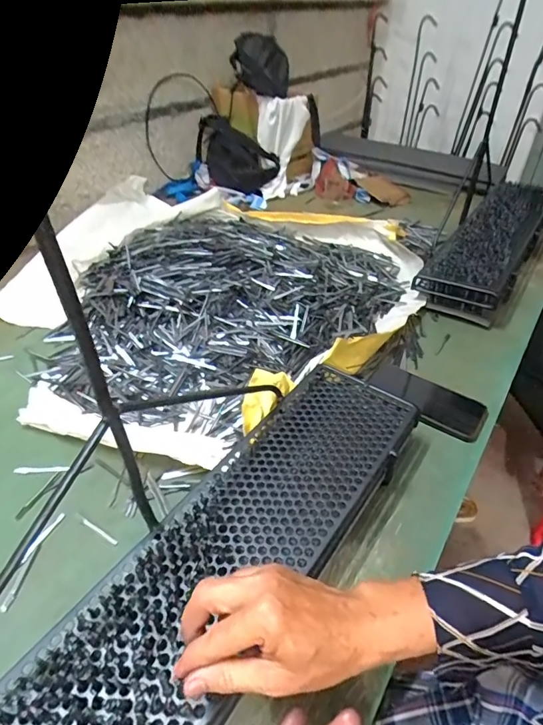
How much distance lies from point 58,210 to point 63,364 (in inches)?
23.47

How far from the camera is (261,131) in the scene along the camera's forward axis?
1262mm

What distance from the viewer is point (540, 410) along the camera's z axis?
969 mm

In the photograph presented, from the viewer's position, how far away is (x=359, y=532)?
0.469m

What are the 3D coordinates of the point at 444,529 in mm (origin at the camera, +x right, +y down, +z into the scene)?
(197, 189, 484)

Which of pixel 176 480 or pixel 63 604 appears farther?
pixel 176 480

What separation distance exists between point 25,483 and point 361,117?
7.603 ft

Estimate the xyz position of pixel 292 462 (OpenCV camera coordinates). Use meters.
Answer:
(0.023, 0.109, 0.465)

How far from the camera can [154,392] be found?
0.629 m

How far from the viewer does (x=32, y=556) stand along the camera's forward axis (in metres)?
0.461

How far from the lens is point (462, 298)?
30.51 inches

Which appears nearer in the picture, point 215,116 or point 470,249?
point 470,249

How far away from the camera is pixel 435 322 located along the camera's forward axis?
2.632ft

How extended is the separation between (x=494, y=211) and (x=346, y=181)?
48.8 centimetres

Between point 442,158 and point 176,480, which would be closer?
point 176,480

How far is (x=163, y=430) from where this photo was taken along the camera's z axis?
571 millimetres

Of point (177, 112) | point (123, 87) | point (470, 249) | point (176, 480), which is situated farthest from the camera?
point (177, 112)

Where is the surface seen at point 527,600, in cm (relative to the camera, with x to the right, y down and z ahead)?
(17.4, 16.2, 28.9)

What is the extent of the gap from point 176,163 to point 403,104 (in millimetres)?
1412

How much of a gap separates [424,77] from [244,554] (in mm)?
2318

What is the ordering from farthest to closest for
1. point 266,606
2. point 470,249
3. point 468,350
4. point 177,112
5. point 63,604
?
point 177,112 → point 470,249 → point 468,350 → point 63,604 → point 266,606

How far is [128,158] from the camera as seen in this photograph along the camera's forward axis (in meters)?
1.181

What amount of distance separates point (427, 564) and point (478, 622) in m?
0.175
